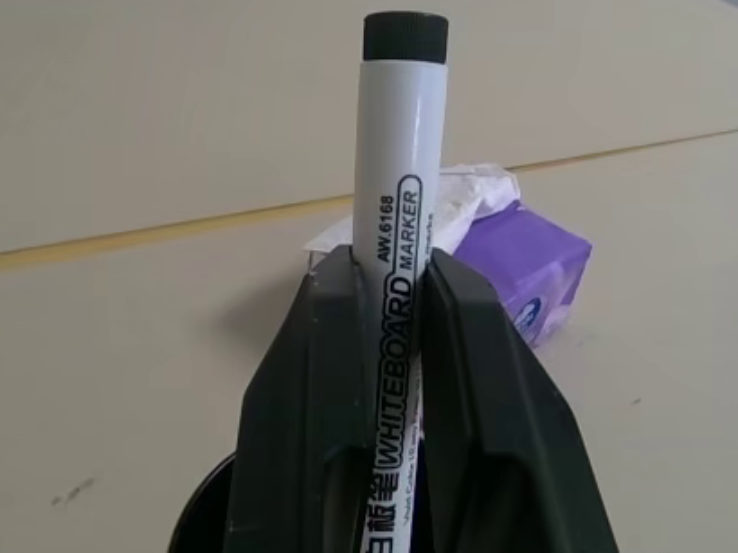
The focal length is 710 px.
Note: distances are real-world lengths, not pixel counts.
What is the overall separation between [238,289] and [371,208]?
0.286 meters

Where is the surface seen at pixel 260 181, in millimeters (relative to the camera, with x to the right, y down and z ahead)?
(-78, -68, 497)

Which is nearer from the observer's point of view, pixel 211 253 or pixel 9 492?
pixel 9 492

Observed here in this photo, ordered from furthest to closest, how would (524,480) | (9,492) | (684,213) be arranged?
(684,213), (9,492), (524,480)

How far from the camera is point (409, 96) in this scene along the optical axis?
120 mm

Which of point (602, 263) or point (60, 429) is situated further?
point (602, 263)

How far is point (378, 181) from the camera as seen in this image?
12.3cm

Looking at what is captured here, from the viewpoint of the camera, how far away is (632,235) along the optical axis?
19.16 inches

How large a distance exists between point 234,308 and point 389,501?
26.6 centimetres

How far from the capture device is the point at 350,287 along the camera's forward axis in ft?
0.380

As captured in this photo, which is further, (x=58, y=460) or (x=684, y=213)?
(x=684, y=213)

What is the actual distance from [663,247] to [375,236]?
40.3 centimetres

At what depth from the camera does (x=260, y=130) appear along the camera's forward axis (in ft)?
1.844

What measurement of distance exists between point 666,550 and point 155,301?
270 mm

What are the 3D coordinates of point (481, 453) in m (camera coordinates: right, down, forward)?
(0.013, 0.020, 0.085)

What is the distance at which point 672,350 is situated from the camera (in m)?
0.397

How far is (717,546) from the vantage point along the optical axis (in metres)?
0.301

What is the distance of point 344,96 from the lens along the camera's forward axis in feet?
2.051

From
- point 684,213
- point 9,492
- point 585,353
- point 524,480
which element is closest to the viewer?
point 524,480

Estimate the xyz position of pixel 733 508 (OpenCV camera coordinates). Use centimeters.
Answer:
(15.5, 9.9, 31.8)

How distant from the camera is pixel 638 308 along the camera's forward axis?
423 mm

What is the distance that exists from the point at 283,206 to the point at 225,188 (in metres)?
0.046

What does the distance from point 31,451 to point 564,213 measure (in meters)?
0.365
